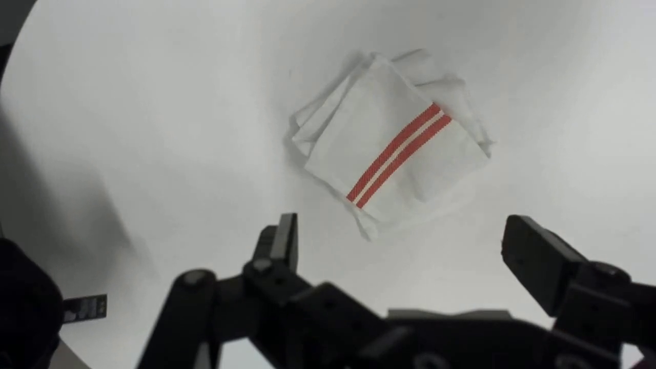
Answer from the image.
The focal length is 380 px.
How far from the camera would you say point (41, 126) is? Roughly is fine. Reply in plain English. In this image, the depth of point (41, 126) is roughly 41cm.
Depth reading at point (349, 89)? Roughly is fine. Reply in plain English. The depth of point (349, 89) is 38cm.
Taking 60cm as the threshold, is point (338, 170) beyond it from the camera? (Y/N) N.
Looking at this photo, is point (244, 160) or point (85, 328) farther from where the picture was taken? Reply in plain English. Comparing point (244, 160) with point (85, 328), the object at greater depth is point (85, 328).
